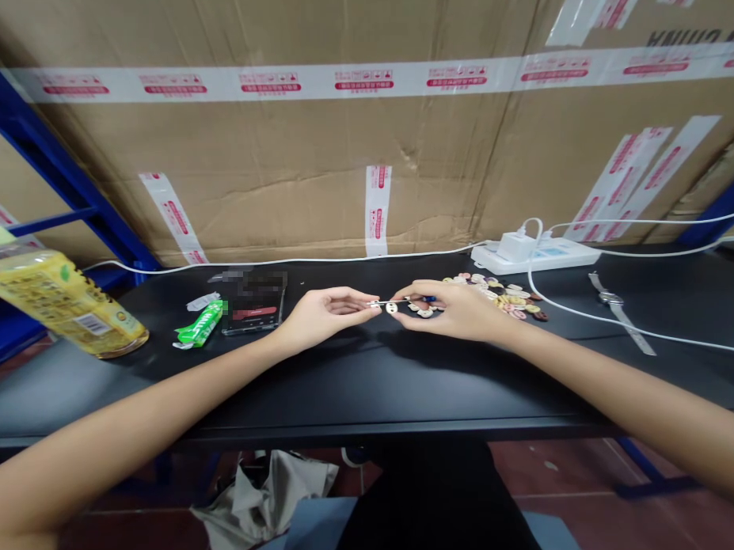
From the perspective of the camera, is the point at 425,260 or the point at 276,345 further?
the point at 425,260

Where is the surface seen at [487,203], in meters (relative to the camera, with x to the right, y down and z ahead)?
(0.229, -0.180, 0.488)

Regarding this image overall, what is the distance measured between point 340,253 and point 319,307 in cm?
27.6

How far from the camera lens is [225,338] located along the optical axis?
333mm

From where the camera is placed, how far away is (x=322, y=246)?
52.3cm

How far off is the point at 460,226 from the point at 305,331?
42.5 cm

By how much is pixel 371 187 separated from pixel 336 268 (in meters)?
0.216

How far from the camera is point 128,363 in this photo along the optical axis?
0.305m

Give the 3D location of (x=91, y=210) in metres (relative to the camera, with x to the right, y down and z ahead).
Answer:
(-0.476, -0.149, 0.413)

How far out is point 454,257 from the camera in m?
0.554

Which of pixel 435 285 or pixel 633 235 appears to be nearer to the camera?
pixel 435 285

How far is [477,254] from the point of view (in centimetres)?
50.2

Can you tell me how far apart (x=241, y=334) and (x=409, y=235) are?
15.29 inches

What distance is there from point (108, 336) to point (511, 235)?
60.2 centimetres

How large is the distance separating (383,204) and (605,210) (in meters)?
0.434

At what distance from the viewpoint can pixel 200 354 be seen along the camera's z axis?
31.6cm

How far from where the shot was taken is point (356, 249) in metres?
0.531

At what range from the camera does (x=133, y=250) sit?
1.581 feet

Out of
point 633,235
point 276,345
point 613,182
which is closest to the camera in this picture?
point 276,345

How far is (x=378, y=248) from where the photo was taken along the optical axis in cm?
53.2

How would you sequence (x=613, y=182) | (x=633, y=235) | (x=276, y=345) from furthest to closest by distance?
(x=633, y=235) → (x=613, y=182) → (x=276, y=345)

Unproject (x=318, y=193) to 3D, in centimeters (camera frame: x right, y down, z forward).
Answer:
(-9.2, -20.1, 46.5)

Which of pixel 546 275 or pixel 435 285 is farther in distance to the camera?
pixel 546 275
